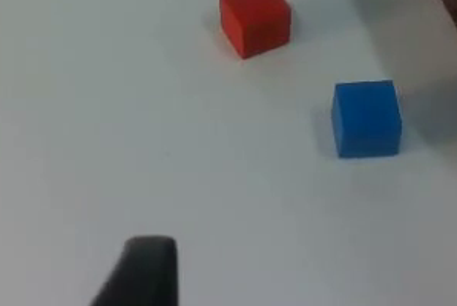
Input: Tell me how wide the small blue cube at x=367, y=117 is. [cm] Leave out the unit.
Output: 3
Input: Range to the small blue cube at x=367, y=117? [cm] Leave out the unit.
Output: 45
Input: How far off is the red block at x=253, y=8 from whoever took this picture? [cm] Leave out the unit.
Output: 50
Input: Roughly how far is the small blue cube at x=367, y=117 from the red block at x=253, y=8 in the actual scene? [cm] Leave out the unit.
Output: 9
